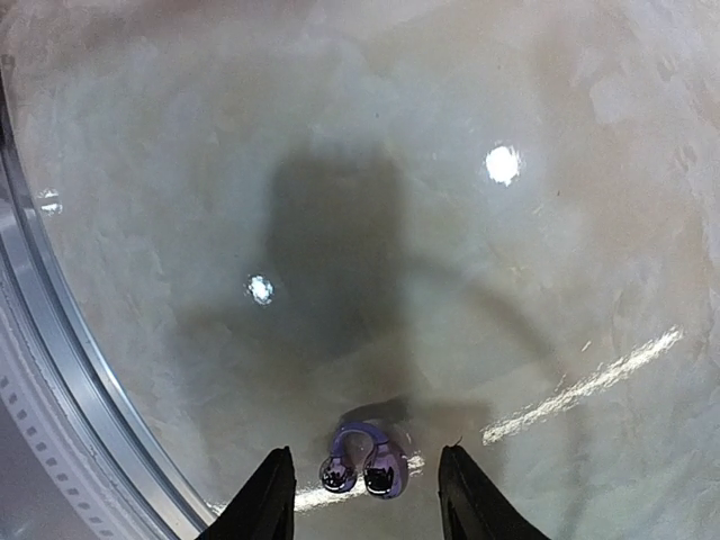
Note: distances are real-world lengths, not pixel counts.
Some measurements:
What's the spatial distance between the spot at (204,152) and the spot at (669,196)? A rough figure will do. 14 cm
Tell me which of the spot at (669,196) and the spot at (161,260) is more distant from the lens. the spot at (161,260)
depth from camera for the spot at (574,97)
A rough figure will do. 9 cm
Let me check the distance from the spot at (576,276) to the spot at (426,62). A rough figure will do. 7 cm
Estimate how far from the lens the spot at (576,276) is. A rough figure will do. 10 cm
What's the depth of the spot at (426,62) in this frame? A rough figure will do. 9 cm
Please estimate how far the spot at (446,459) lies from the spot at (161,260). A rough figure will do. 11 cm
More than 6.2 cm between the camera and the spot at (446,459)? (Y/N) Y
